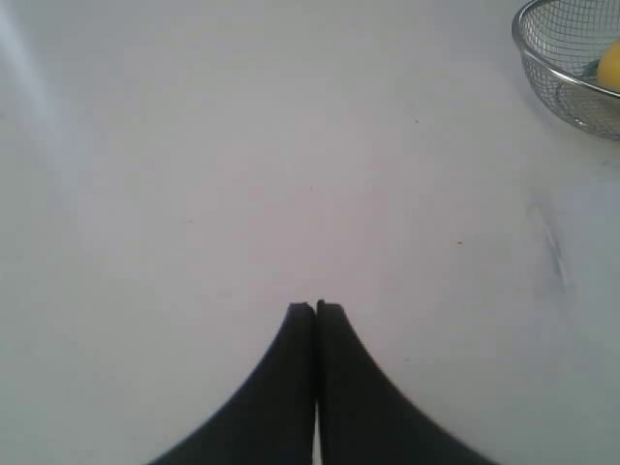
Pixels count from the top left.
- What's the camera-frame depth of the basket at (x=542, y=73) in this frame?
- 335 mm.
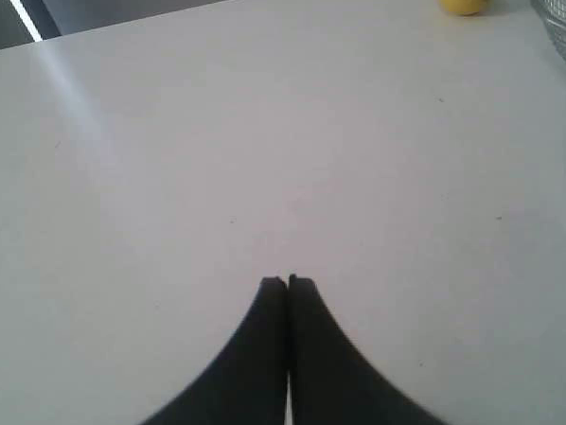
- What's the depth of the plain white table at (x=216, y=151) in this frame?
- 386 mm.
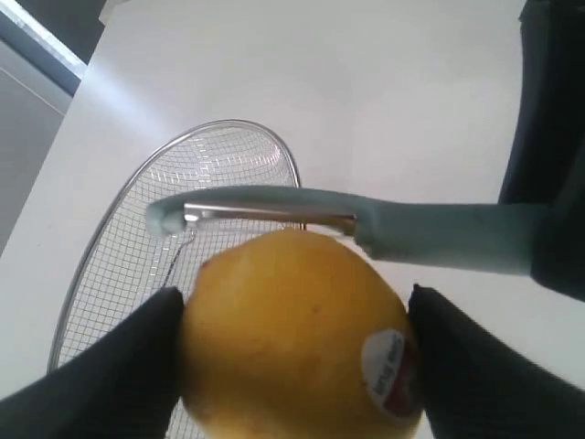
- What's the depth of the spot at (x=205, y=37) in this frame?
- 606 mm.
